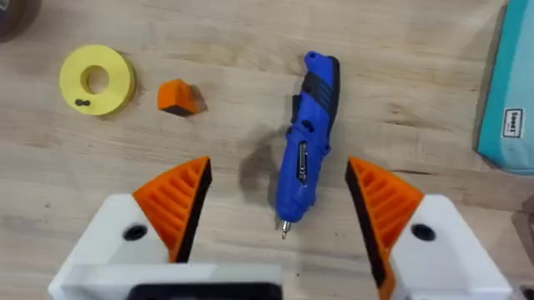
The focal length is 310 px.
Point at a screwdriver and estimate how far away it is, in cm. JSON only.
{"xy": [309, 137], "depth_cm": 35.5}
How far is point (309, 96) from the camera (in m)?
0.36
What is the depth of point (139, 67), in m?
0.40
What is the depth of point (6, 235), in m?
0.40
